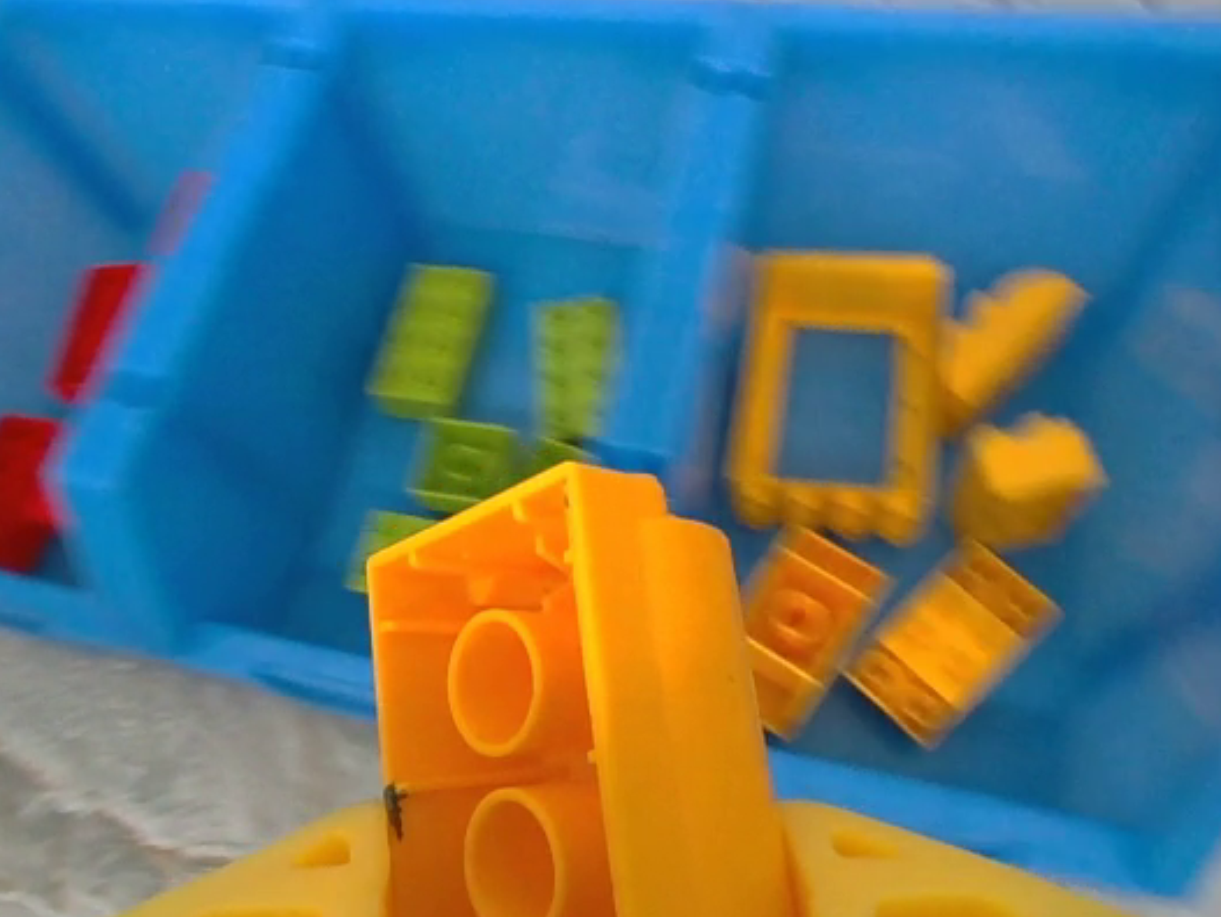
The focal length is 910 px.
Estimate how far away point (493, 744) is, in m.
0.084
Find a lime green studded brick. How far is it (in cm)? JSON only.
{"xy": [435, 326], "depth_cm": 36.7}
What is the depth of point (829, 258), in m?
0.337
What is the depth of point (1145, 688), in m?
0.238
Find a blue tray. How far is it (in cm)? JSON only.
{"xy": [560, 145], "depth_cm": 34.1}
